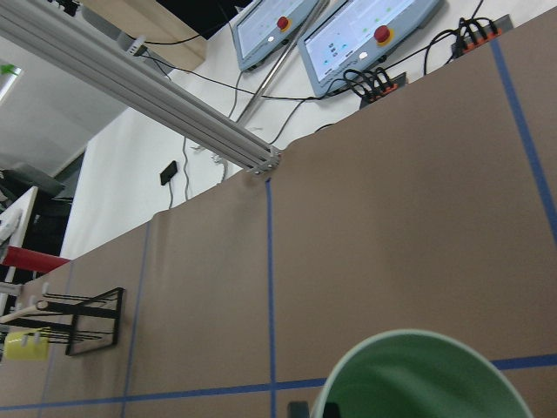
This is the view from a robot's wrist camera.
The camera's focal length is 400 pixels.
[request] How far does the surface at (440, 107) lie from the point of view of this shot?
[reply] Around 0.568 meters.
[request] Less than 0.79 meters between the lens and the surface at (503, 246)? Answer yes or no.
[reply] yes
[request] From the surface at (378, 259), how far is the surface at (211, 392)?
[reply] It's about 0.384 meters.
